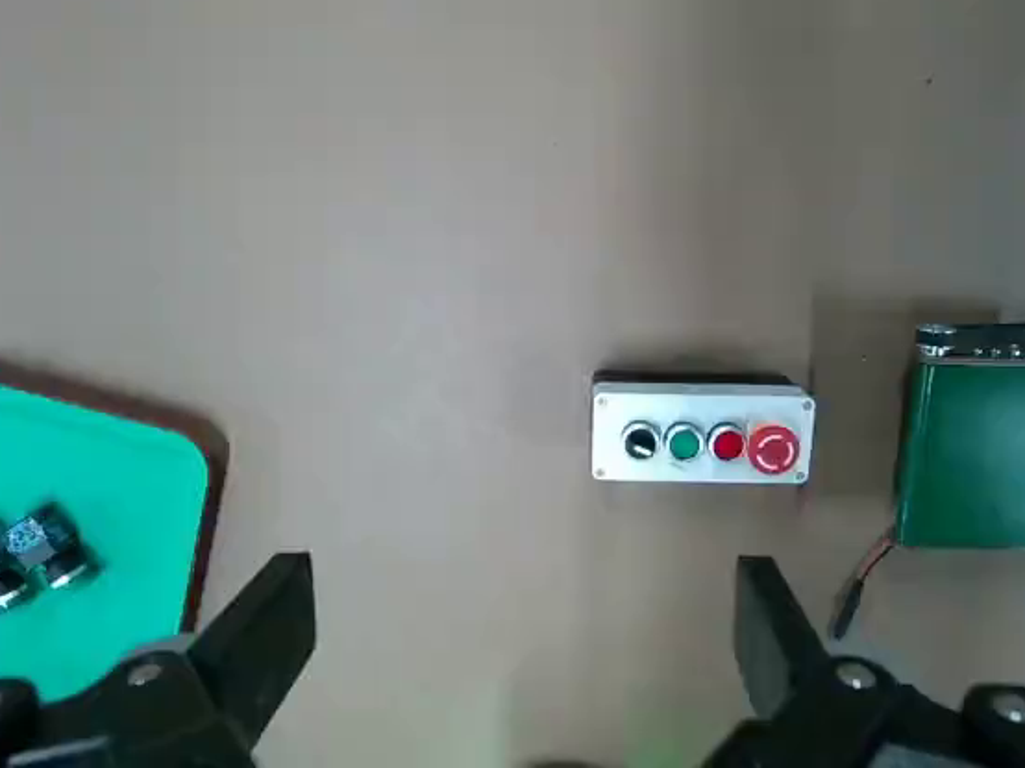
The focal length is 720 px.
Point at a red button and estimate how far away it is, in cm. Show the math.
Location: (772, 443)
Edges: (748, 449), (798, 449)
Size in pixels = 798 - 748 = 50 px
Physical size ≈ 3.8 cm
Distance = focal length · physical size / size in pixels = 720 · 3.8 / 50 = 54.7 cm
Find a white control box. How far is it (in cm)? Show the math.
Location: (694, 433)
Edges: (592, 431), (811, 435)
Size in pixels = √((811 - 592)² + (435 - 431)²) = 219 px
Physical size ≈ 16.8 cm
Distance = focal length · physical size / size in pixels = 720 · 16.8 / 219 = 55.2 cm
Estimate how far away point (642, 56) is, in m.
0.562
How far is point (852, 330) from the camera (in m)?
0.605
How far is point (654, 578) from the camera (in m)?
0.654
